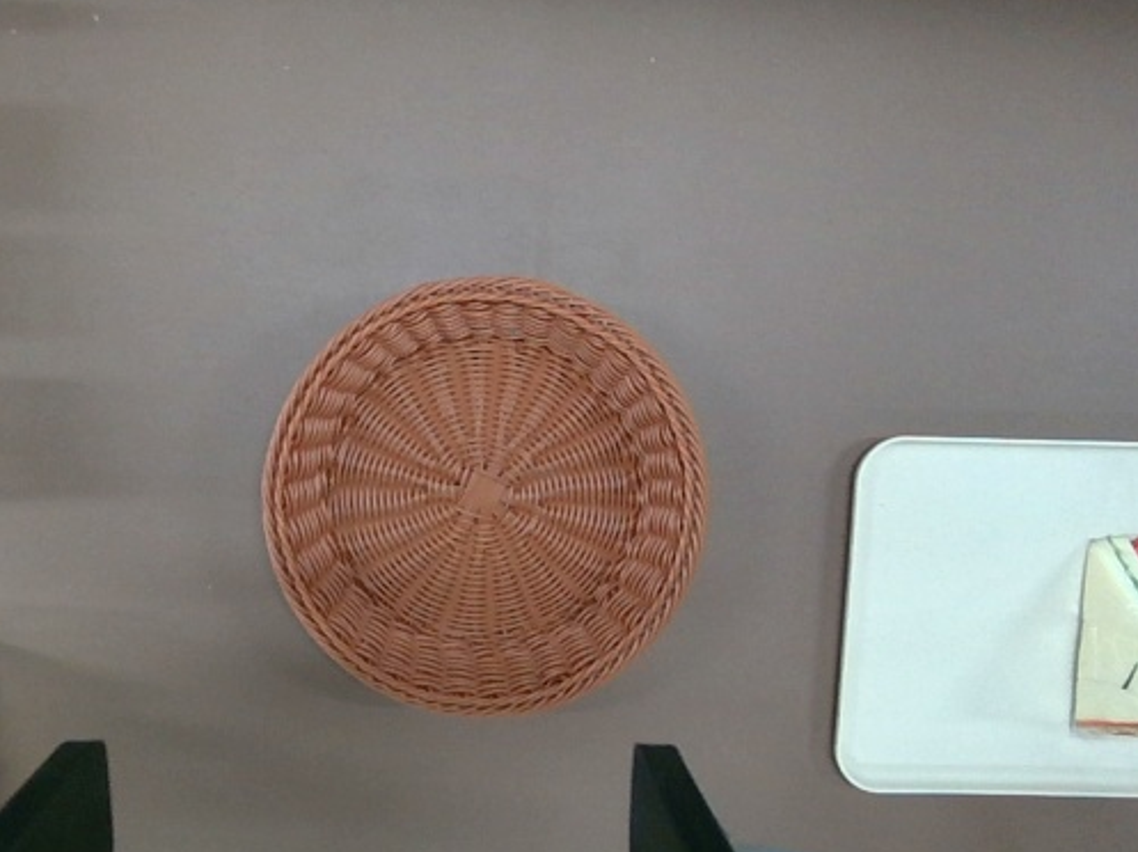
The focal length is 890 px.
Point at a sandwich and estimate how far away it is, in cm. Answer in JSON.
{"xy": [1125, 637], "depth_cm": 65.2}
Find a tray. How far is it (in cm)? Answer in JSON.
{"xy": [955, 601], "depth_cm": 65.0}
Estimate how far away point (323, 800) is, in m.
0.67
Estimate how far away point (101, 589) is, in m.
0.65
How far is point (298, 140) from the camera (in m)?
0.62
